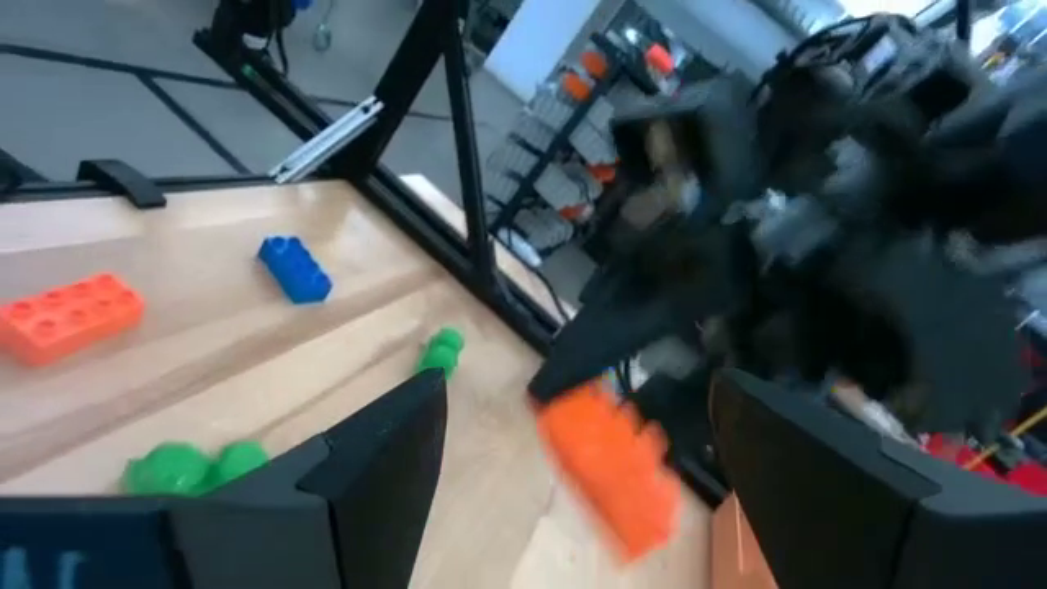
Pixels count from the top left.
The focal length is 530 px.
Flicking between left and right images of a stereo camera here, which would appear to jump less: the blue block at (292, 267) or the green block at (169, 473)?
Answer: the blue block
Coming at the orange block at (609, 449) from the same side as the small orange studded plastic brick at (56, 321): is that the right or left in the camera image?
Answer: left
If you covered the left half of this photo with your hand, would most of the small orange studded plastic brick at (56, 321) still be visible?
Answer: no
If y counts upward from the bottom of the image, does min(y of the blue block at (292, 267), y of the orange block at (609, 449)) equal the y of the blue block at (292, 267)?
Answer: no
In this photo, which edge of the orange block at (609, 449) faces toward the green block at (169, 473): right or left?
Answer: left
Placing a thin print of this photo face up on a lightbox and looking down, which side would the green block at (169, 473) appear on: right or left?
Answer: left
